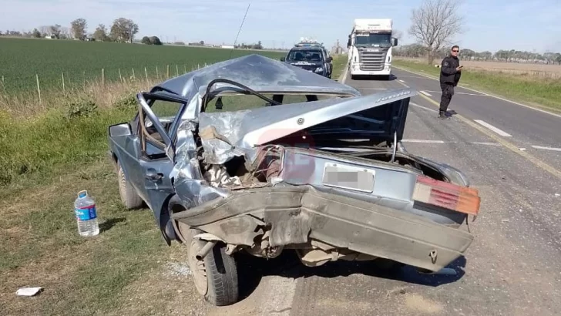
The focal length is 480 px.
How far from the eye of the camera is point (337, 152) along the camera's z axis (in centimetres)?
394

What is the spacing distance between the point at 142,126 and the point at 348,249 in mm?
2404

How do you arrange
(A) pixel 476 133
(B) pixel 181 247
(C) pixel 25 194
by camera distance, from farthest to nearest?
(A) pixel 476 133 > (C) pixel 25 194 > (B) pixel 181 247

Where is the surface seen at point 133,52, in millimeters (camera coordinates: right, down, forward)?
(-21207, -15196, 69500)

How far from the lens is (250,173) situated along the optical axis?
3447mm

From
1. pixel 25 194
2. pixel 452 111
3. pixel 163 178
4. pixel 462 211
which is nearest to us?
pixel 462 211

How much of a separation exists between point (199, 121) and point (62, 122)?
22.6 ft

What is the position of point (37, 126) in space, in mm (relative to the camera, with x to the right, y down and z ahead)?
(-4572, -587, 9047)

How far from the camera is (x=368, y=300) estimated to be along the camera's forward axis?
356cm

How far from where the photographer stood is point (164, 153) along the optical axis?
4172mm

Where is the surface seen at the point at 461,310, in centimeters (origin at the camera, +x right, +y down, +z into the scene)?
(129, 109, 344)

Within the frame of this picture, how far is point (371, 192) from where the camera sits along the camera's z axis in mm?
3174

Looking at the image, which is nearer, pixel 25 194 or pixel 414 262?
pixel 414 262

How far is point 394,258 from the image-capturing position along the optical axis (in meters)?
3.11

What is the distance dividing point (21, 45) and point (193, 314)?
81.8 m

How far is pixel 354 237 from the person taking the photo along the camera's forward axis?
9.82ft

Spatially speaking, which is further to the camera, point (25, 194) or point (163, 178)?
point (25, 194)

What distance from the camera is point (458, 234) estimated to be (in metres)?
3.11

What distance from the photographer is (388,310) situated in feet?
11.3

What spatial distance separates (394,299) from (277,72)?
224 cm

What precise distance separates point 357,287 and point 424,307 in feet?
1.71

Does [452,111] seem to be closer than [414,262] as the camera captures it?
No

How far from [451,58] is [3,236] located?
11588mm
